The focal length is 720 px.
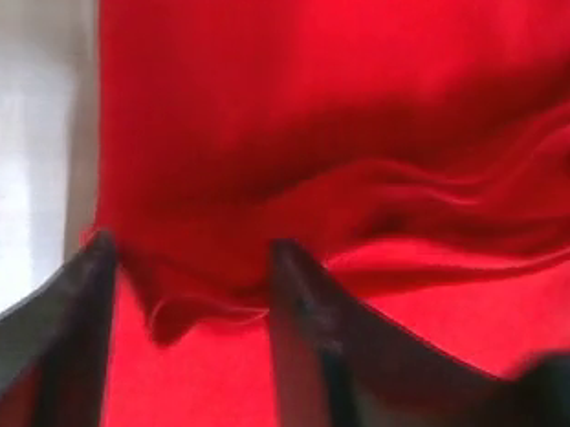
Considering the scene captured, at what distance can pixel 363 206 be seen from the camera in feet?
0.634

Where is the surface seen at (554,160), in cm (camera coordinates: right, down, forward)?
(7.8, -1.6, 21.8)

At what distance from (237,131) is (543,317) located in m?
0.152

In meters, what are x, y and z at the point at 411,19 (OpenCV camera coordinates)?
(0.031, -0.048, 0.177)

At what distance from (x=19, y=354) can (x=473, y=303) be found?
0.633ft

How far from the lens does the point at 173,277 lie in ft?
0.600

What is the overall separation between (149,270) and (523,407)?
0.481 feet

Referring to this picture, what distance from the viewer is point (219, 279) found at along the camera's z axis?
0.611 feet

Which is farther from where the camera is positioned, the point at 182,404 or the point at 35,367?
the point at 182,404

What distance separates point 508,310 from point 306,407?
178 mm

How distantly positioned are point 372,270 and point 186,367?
0.064m

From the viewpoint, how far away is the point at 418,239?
205 mm

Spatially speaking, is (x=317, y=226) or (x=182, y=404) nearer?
(x=317, y=226)

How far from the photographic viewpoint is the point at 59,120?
0.560 feet

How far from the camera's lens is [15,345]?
0.085 metres

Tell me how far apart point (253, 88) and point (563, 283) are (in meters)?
0.148

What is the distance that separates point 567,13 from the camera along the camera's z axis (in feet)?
0.624

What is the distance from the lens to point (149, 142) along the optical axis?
172 mm

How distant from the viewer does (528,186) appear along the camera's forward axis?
0.719 feet

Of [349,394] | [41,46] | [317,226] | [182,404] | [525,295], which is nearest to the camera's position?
[349,394]

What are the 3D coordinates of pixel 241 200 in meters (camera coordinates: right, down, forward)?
(-0.012, -0.003, 0.187)

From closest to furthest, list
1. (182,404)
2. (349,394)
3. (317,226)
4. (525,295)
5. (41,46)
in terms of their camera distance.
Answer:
(349,394) < (41,46) < (317,226) < (182,404) < (525,295)

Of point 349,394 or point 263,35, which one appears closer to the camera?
point 349,394
